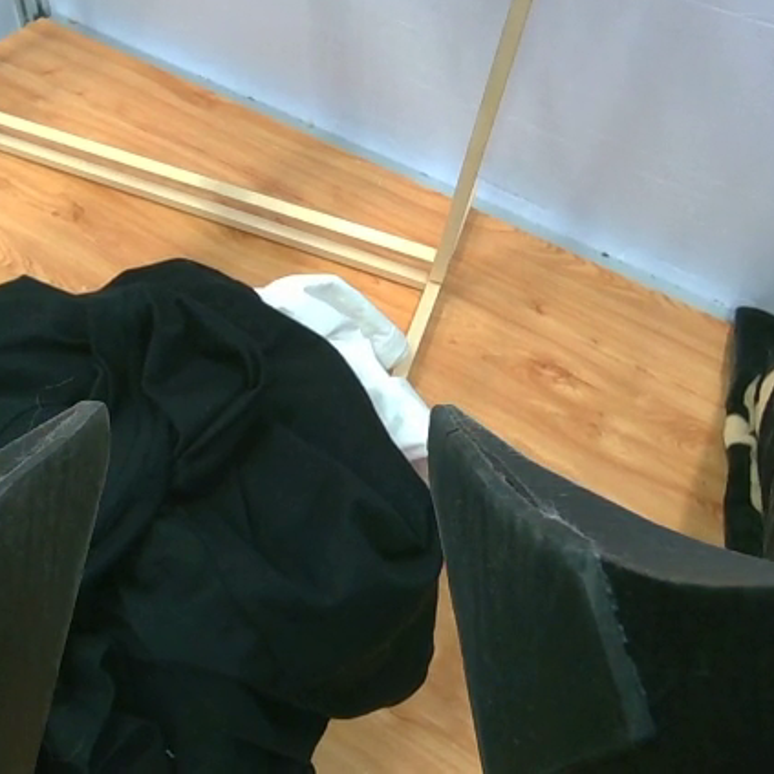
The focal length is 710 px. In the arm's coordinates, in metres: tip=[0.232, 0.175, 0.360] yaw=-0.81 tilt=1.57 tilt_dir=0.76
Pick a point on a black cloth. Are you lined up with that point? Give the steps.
Black cloth: at (258, 591)
Spot straight below the gripper: (251, 651)
Error right in the picture ≈ 0.002 m
Error up in the picture ≈ 0.019 m
Picture right, in the arm's axes = (cos(yaw), sin(yaw)) = (cos(-0.81), sin(-0.81)) = (0.689, -0.724)
Picture up, in the arm's axes = (-sin(yaw), cos(yaw)) = (0.724, 0.689)
Move = error right × picture right + error up × picture up = 0.002 × (0.689, -0.724) + 0.019 × (0.724, 0.689) = (0.015, 0.012) m
New position = tip + move = (0.232, 0.175) + (0.015, 0.012) = (0.247, 0.187) m
Distance to move = √(0.015² + 0.012²) = 0.019 m
Lined up (within 0.02 m)? 0.019 < 0.02, so yes
